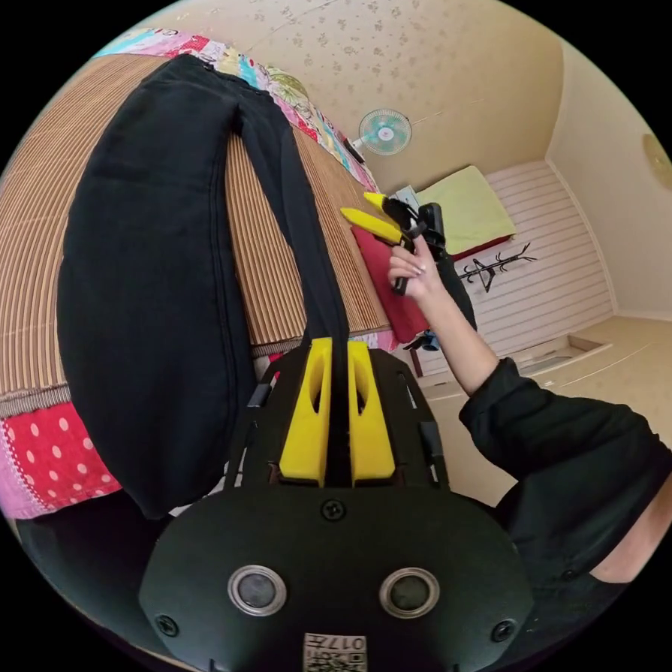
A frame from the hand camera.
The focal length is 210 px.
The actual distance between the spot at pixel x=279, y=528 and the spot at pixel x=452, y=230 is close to 3084 mm.
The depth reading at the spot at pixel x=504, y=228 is 1946 mm.
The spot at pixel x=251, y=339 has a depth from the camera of 241 mm.
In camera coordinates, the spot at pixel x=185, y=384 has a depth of 155 mm.
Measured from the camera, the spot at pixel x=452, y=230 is 2309 mm away.
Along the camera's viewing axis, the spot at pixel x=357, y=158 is 1394 mm out.
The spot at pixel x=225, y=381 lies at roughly 185 mm from the camera.
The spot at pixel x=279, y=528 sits 39 mm from the camera.
